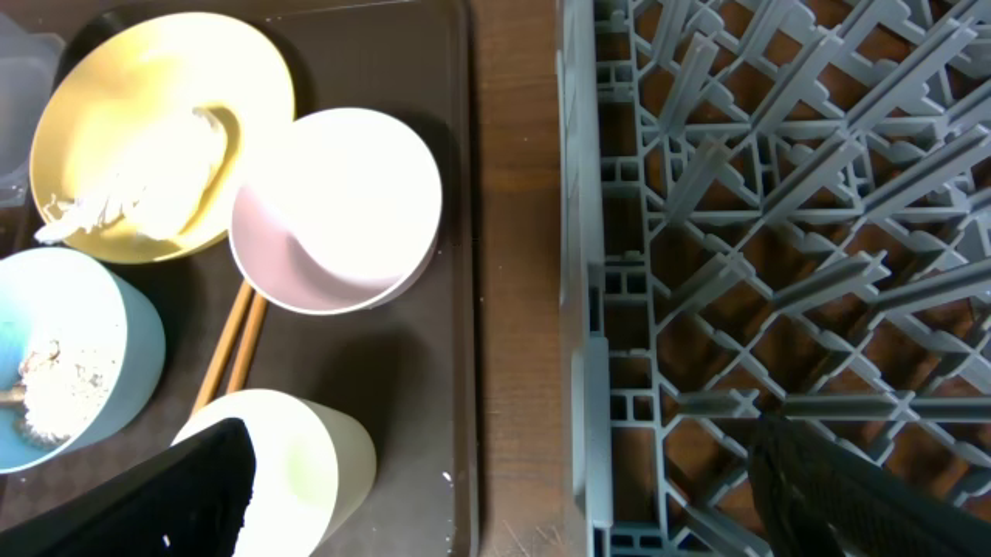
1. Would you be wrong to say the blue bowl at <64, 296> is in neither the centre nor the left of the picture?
yes
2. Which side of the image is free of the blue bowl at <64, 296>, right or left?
right
